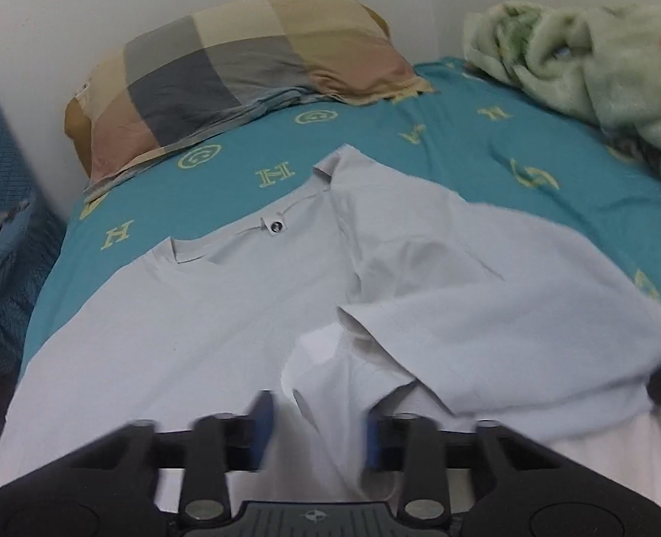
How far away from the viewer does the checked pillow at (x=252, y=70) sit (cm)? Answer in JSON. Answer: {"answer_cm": 65.2}
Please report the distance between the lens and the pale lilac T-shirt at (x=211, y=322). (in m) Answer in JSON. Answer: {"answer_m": 0.243}
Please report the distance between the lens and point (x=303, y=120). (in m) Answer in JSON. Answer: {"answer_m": 0.587}
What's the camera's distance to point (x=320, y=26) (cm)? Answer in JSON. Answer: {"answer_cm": 70.6}
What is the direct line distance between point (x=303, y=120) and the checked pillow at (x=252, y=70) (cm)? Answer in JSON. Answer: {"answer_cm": 18.9}
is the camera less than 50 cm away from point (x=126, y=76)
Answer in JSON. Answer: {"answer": false}
